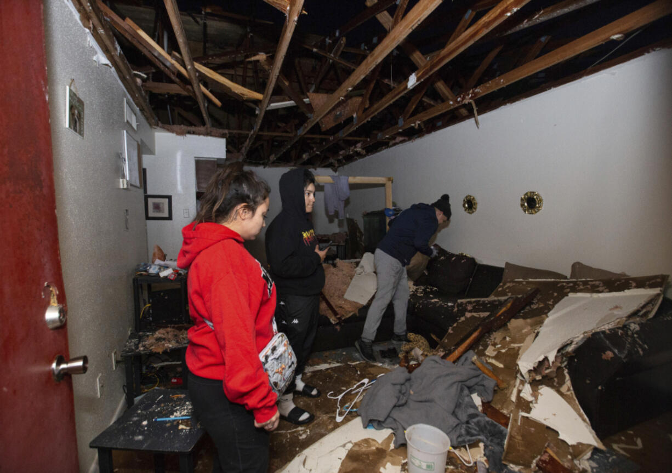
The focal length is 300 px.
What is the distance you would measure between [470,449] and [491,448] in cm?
13

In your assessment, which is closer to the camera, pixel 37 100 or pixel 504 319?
pixel 37 100

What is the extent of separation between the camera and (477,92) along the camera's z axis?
10.4 ft

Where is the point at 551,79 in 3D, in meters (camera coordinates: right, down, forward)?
(2.31, -1.69, 3.26)

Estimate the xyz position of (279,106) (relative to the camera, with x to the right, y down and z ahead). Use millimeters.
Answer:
(-688, -1582, 3688)

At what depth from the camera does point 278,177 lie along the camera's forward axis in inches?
320

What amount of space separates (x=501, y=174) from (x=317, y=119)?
234 centimetres

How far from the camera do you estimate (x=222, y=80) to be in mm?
2953

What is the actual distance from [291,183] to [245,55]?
1.99 meters

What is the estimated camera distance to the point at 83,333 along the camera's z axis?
1.58m

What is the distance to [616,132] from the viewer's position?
8.47ft

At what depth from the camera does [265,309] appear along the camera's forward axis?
1188mm

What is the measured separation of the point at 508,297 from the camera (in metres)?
2.87

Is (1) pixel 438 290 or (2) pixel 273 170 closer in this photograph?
(1) pixel 438 290

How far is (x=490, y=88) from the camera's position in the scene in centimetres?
302

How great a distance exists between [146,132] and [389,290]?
3.48 m

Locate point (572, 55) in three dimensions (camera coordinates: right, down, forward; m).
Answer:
(1.84, -1.41, 2.37)

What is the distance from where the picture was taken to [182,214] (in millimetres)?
4461

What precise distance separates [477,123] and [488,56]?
2.87 feet

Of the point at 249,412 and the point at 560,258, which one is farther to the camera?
the point at 560,258

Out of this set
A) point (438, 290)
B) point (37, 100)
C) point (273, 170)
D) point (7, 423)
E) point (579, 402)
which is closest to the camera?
point (7, 423)

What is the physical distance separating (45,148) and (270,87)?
8.18ft

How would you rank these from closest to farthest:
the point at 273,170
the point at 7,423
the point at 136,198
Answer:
the point at 7,423 < the point at 136,198 < the point at 273,170
